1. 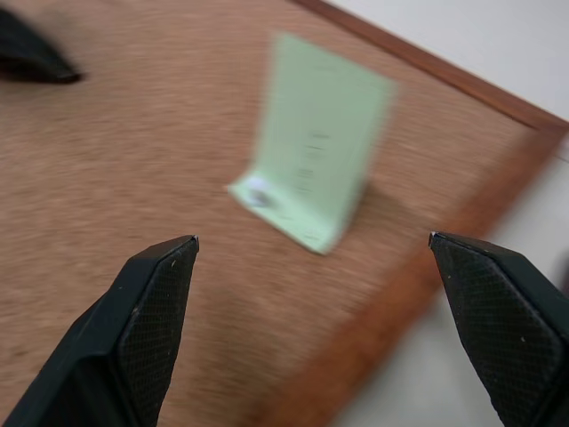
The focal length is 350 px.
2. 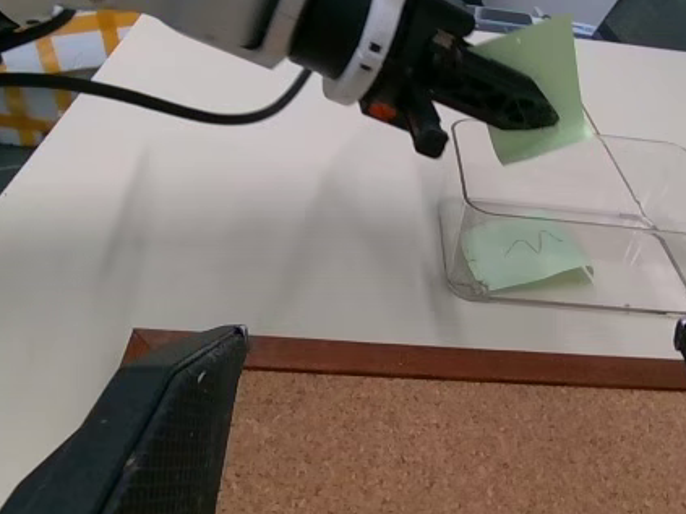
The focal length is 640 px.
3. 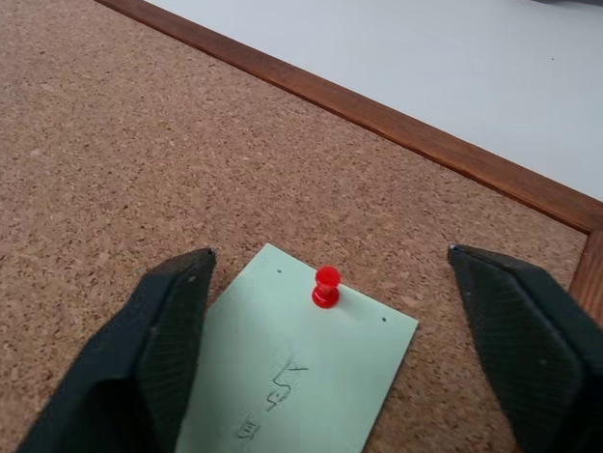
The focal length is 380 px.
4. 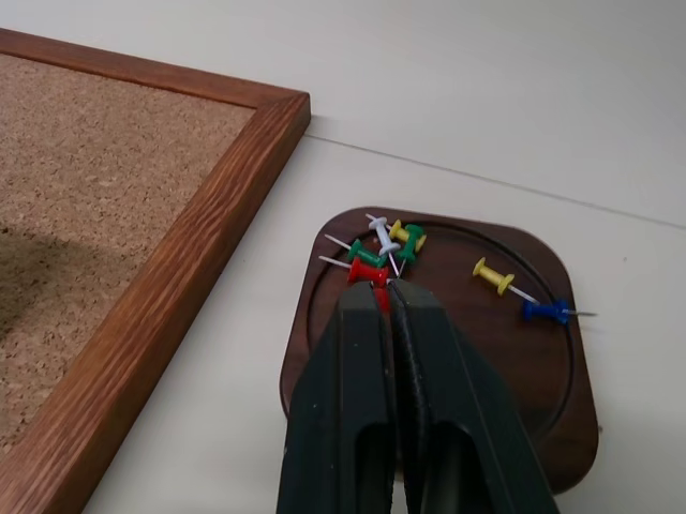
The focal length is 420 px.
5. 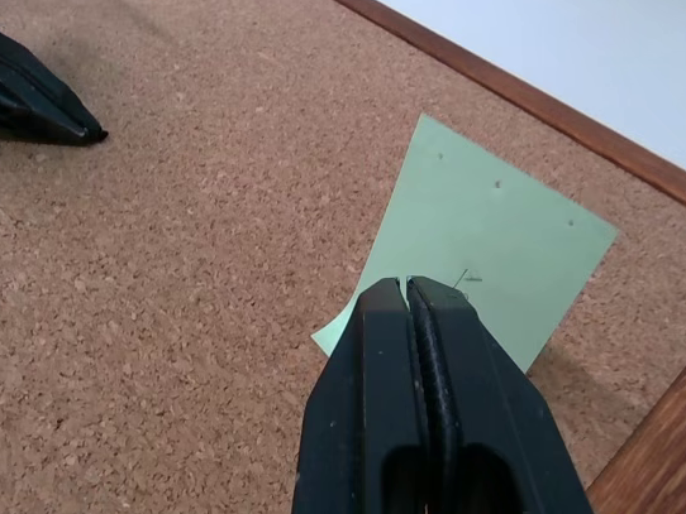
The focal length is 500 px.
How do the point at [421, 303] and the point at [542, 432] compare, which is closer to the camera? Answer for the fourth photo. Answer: The point at [421, 303].
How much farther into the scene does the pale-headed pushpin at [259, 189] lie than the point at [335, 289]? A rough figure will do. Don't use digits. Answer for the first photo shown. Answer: Three centimetres.
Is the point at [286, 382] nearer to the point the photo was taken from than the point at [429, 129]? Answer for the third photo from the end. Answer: Yes.
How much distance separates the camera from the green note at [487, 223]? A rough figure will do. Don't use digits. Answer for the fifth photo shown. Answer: Eleven centimetres.
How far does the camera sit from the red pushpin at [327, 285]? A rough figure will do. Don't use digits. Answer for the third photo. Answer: Ten centimetres.
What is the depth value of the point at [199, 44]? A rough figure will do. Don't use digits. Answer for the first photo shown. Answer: Twenty-three centimetres.
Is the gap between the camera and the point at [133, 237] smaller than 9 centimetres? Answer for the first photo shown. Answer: No.
